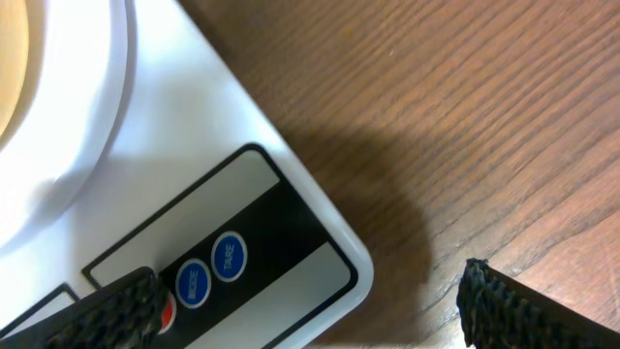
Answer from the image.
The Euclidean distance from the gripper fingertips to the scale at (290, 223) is 2.0 centimeters.
